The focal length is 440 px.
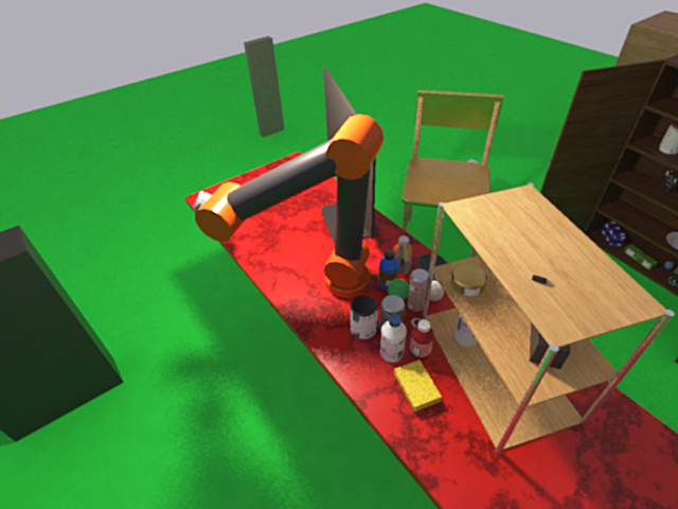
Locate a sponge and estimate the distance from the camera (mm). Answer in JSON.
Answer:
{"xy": [416, 386], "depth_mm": 1090}

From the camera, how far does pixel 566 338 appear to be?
721 millimetres

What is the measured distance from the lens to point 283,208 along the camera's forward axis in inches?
66.17

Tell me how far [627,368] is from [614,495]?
0.29 meters

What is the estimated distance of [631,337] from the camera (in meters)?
2.11

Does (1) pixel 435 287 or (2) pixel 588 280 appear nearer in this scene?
(2) pixel 588 280

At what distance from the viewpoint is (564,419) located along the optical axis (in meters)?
1.04

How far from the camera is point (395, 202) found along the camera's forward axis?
2.94m

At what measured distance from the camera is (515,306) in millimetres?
1032

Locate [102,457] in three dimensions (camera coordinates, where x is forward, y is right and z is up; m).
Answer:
(1.783, -0.969, -0.831)

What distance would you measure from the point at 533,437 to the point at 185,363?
5.271 feet

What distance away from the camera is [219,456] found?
177.0 cm

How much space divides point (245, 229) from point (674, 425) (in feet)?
6.27

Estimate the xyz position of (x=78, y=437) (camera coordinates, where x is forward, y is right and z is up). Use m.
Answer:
(1.847, -1.103, -0.775)

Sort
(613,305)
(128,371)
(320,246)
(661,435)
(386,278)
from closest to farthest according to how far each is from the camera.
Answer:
(613,305)
(661,435)
(386,278)
(320,246)
(128,371)

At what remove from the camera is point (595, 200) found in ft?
8.00

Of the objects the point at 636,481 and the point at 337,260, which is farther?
the point at 337,260

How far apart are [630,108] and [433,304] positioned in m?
1.56

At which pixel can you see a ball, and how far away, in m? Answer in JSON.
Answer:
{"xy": [398, 288], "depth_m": 1.285}

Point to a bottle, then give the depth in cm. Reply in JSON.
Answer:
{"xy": [388, 269], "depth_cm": 129.9}
